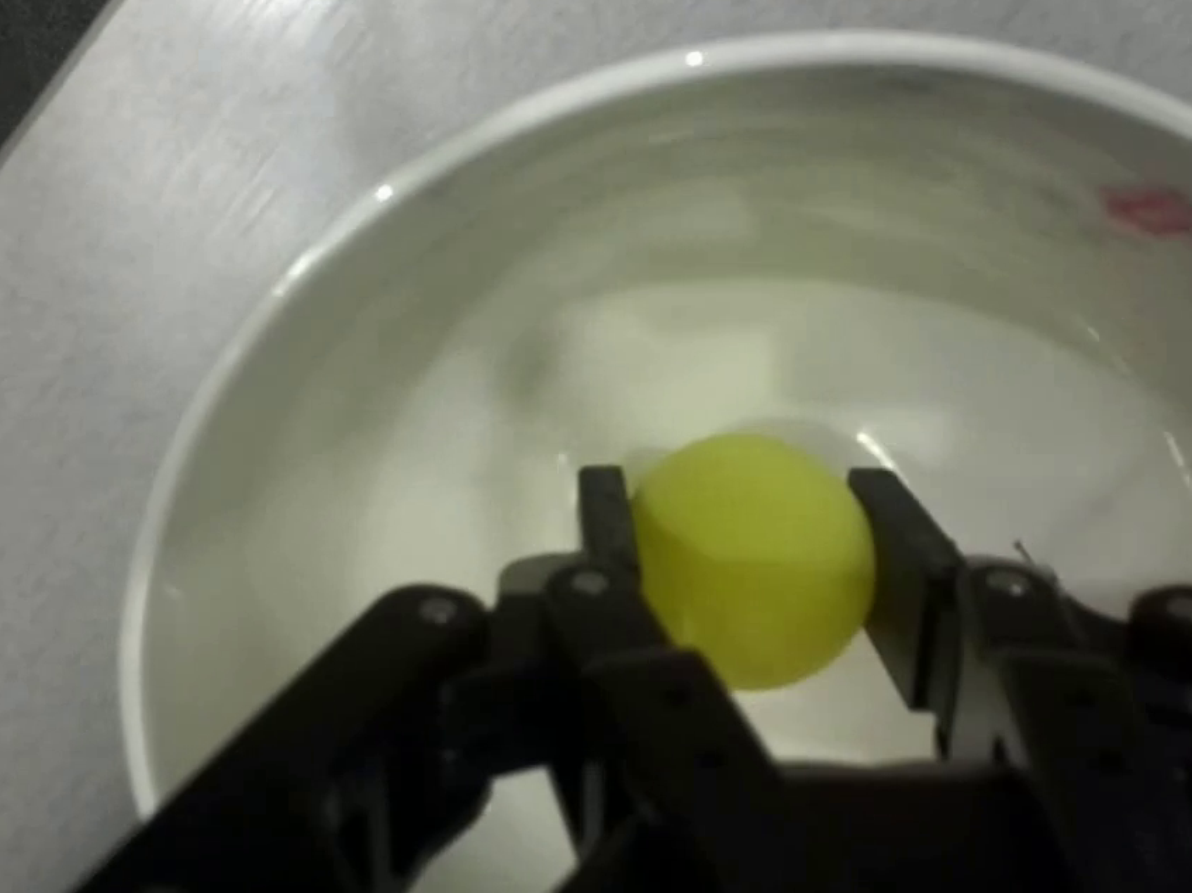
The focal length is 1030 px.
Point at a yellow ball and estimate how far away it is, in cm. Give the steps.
Location: (752, 522)
Opposite edges: (683, 447), (827, 663)
Size in the image = √((827 - 683)² + (663 - 447)²) = 260 px
True size ≈ 3.9 cm
Depth = focal length × true size / size in the image = 1030 × 3.9 / 260 = 15.4 cm
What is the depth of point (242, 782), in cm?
9.3
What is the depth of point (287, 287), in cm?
11.8
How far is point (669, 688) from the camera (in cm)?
9.9
